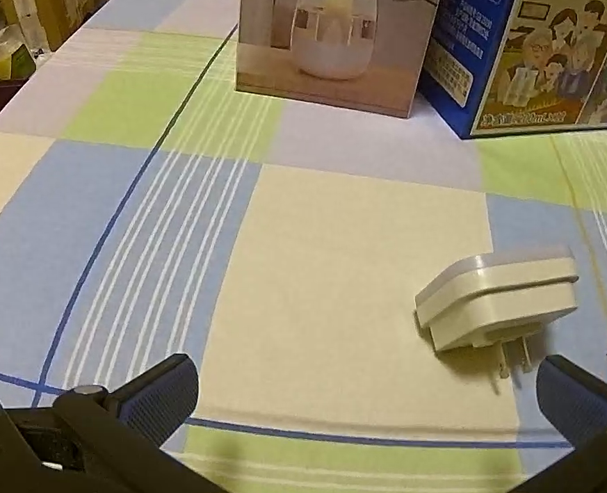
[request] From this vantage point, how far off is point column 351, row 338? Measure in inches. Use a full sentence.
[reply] Measured from the camera, point column 351, row 338 is 9.5 inches away.
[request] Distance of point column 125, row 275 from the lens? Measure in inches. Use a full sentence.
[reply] From where the picture was taken, point column 125, row 275 is about 10.0 inches away.
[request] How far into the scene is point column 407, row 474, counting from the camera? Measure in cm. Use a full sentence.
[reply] The distance from the camera to point column 407, row 474 is 19.6 centimetres.
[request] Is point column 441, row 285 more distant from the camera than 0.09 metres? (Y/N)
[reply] Y
